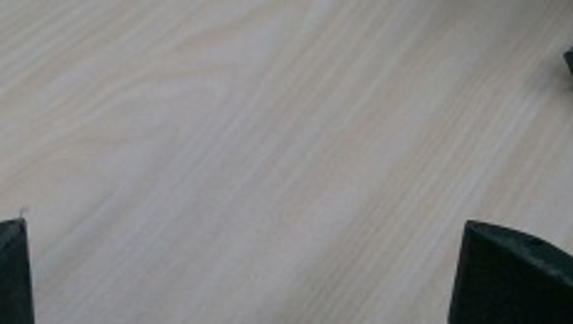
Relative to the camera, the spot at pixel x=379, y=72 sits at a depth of 22.1 centimetres.
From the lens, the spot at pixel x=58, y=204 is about 16.4 centimetres away.
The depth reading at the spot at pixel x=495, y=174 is 20.0 centimetres.
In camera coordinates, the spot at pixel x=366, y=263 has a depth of 17.1 centimetres.
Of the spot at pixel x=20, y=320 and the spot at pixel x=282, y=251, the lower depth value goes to the spot at pixel x=20, y=320.
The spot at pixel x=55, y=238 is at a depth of 15.7 centimetres.
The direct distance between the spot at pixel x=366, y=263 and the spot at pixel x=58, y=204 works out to 10.0 centimetres.
